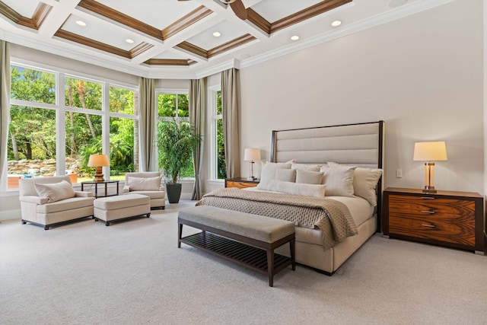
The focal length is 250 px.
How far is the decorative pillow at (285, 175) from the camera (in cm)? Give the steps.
Edge pixels: (275, 173), (296, 175)
Physical size ~ 33.5 cm
Apparent size = sqrt((296 - 275)**2 + (175 - 173)**2) = 21 px
Depth = focal length * physical size / apparent size = 250 * 33.5 / 21 = 398.8 cm
